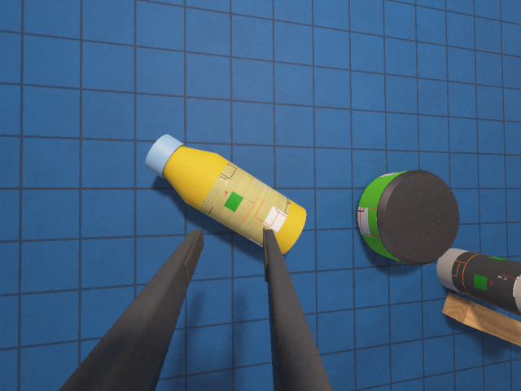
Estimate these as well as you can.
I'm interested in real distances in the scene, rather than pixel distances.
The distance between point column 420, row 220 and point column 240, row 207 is 15.7 centimetres.
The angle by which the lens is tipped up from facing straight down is 10 degrees.
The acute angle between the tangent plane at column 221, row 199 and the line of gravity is 74 degrees.
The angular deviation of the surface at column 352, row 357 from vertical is 90 degrees.
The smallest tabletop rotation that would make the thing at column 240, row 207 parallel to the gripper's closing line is 32 degrees.
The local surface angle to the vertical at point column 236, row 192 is 82 degrees.
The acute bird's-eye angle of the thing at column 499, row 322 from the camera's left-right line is 23 degrees.
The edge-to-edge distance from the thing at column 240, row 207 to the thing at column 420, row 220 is 6.4 centimetres.
